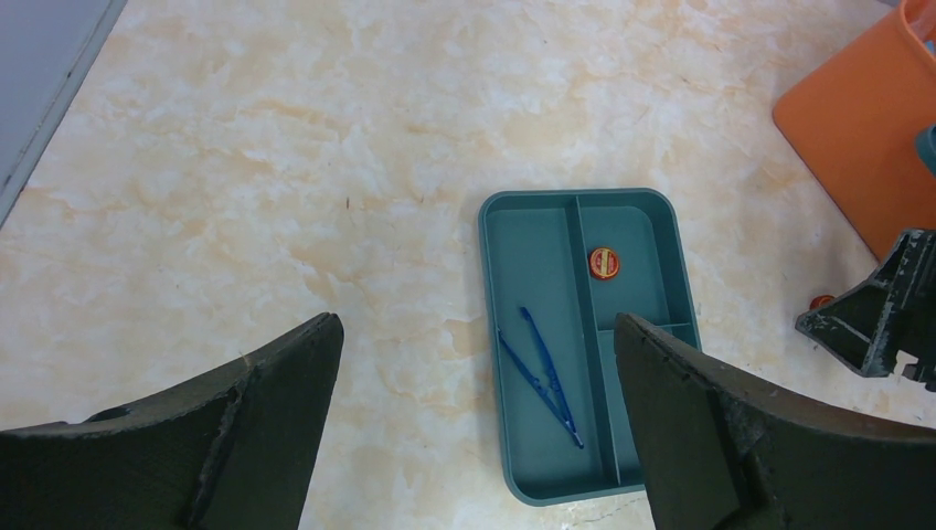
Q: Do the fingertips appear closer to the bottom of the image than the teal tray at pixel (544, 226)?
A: Yes.
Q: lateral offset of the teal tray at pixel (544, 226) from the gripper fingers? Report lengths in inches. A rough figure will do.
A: right 2
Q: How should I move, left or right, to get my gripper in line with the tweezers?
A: right
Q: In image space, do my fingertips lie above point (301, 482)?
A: Yes.
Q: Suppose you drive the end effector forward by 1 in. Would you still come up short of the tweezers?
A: Yes.
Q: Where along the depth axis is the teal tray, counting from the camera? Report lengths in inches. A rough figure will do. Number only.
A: 15
